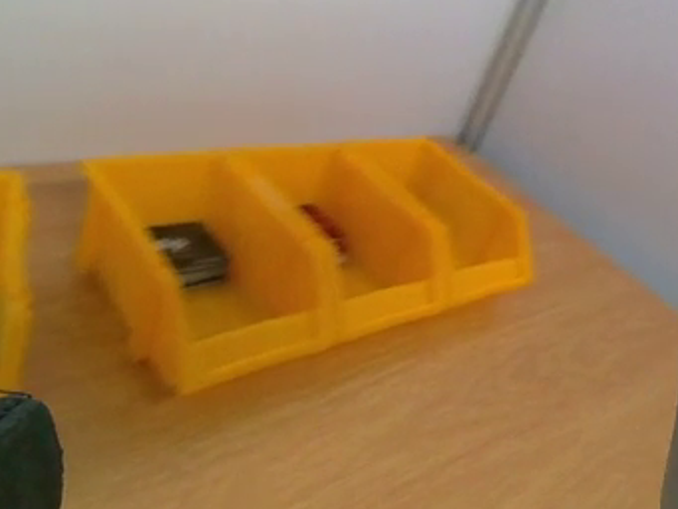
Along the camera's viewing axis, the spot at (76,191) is 65.7 cm out.
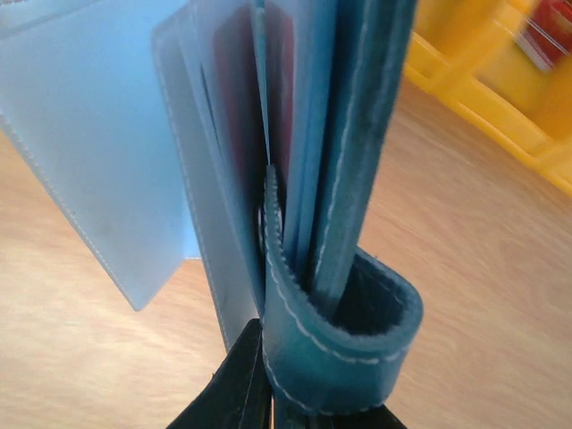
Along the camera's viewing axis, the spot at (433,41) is 30.4 cm out.
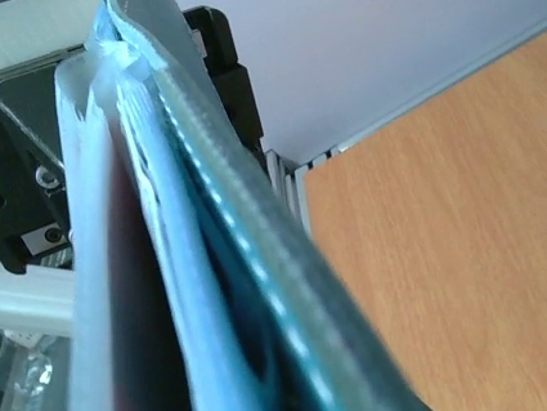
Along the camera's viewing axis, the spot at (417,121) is 59.0 cm out.
